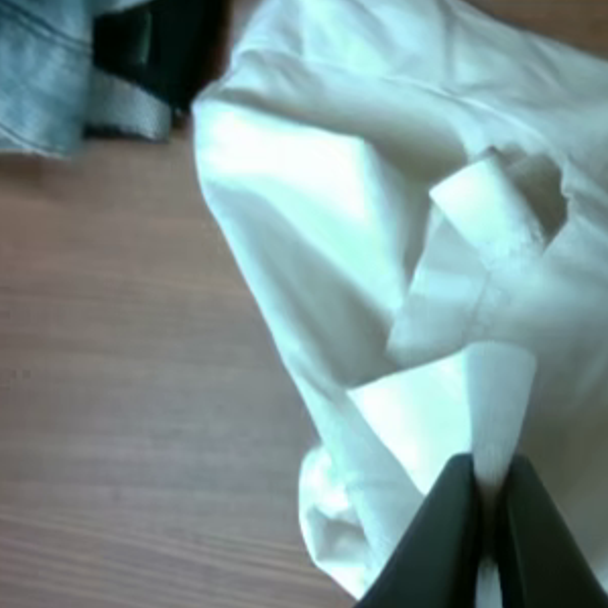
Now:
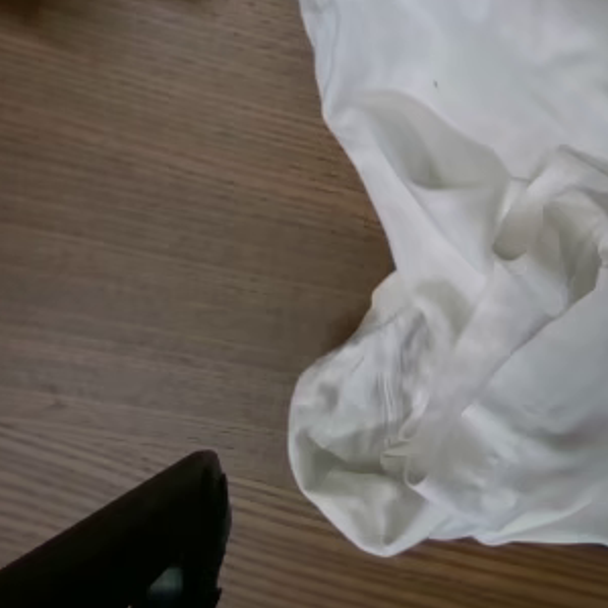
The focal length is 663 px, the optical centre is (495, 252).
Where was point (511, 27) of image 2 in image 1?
[434, 131]
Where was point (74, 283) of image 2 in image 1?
[110, 395]
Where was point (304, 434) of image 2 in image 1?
[314, 509]
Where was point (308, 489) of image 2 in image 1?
[319, 557]
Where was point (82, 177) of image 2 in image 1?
[101, 307]
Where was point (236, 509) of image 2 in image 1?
[275, 568]
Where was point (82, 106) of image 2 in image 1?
[90, 249]
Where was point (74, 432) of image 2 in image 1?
[133, 516]
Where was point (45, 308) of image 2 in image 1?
[92, 417]
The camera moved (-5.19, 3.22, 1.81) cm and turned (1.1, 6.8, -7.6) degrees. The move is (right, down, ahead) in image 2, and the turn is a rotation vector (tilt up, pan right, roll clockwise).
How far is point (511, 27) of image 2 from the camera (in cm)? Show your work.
Match in image 1: (434, 131)
Lens distortion: small
With the camera's turn undone = (434, 131) rotated by (-1.1, -6.8, 7.6) degrees = (370, 130)
Disparity in x = 370 − 511 = -141 px
Pixels from centre = 370 − 495 = -125 px
Depth = (focal length × move right − pixels from centre × move ahead) ÷ disparity = (663 × (-5.19) − (-125) × 1.81) ÷ (-141) = (-3440.97 − (-226.25)) ÷ (-141) = -3214.72 ÷ (-141) = 22.8 cm
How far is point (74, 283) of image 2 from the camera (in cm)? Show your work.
Match in image 1: (110, 395)
Lens distortion: small
With the camera's turn undone = (110, 395) rotated by (-1.1, -6.8, 7.6) degrees = (-24, 359)
Disparity in x = -24 − 74 = -98 px
Pixels from centre = -24 − 495 = -519 px
Depth = (focal length × move right − pixels from centre × move ahead) ÷ disparity = (663 × (-5.19) − (-519) × 1.81) ÷ (-98) = (-3440.97 − (-939.39)) ÷ (-98) = -2501.58 ÷ (-98) = 25.5 cm
